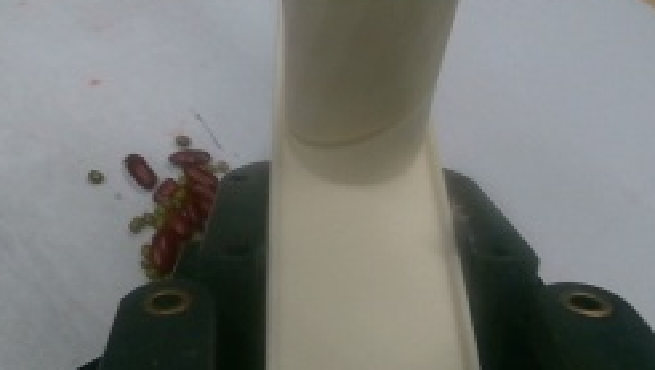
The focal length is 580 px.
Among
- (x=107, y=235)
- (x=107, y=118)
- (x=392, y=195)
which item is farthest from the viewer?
(x=107, y=118)

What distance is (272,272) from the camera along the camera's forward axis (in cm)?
8.3

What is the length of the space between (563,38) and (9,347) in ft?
1.00

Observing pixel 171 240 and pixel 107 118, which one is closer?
pixel 171 240

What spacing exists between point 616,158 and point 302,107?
0.754 ft

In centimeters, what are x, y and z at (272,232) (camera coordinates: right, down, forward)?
(-0.8, 0.7, 8.7)

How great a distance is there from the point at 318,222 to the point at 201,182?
134mm

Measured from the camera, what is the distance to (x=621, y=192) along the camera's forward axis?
0.867 ft

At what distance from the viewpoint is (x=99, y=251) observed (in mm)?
192

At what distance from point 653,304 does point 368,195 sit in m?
0.19

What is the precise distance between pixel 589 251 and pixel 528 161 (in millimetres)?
48

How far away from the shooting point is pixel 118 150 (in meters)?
0.22

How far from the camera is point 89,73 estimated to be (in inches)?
9.43

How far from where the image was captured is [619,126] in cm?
29.2

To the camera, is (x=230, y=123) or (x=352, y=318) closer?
(x=352, y=318)

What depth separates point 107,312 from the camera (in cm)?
18.0

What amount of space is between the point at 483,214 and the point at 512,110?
205mm

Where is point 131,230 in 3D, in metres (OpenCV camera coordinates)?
(-0.069, 0.016, 0.199)

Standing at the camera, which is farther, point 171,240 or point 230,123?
point 230,123

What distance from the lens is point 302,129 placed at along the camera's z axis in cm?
9.7

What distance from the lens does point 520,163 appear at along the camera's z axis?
0.26m

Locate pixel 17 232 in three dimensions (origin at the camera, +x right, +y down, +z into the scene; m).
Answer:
(-0.105, 0.016, 0.190)

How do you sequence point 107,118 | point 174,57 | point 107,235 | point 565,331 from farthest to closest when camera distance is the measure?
point 174,57 → point 107,118 → point 107,235 → point 565,331
